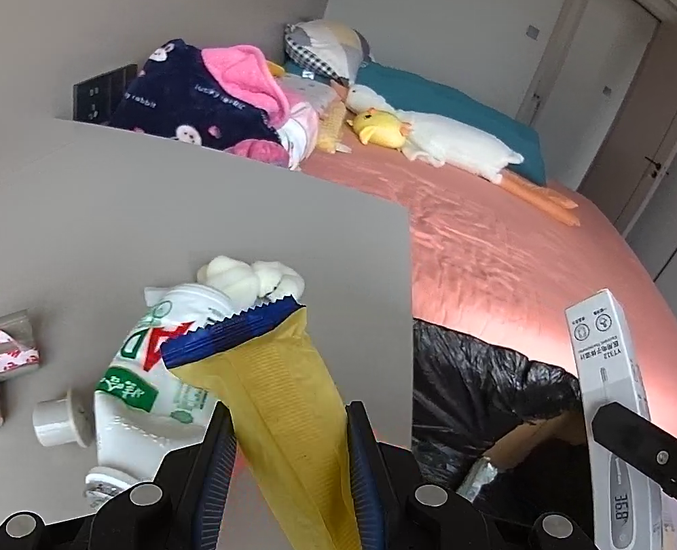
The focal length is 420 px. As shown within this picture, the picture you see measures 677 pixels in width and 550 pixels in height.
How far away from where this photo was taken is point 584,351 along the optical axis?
0.170 meters

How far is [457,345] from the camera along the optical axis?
1.609 ft

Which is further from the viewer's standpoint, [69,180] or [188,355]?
[69,180]

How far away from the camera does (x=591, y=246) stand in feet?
5.009

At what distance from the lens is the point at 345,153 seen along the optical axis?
134.6 cm

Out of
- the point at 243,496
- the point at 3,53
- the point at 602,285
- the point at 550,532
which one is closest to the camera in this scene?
the point at 550,532

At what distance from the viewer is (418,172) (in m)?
1.430

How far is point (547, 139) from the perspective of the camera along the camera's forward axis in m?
3.814

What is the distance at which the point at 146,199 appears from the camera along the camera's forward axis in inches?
14.04

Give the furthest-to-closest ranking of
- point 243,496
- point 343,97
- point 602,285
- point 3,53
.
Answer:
1. point 343,97
2. point 602,285
3. point 3,53
4. point 243,496

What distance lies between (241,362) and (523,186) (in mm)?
1797

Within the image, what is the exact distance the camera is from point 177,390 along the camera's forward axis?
7.52 inches

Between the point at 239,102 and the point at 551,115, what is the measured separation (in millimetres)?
4127

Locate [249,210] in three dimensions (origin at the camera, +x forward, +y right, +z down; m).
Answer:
(0.390, -0.083, -0.063)

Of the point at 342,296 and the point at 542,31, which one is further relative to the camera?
the point at 542,31

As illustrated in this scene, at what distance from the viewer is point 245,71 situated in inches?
23.39

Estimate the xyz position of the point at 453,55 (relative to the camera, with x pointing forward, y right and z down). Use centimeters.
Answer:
(259.3, 83.3, -155.4)

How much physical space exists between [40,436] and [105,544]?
0.148 meters

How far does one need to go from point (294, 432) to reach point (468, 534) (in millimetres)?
52

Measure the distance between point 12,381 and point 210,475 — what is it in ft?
0.625

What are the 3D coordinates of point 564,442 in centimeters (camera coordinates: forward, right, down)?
(49.6, 32.7, 22.2)

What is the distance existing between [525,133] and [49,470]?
7.295 feet

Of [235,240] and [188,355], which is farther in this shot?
[235,240]
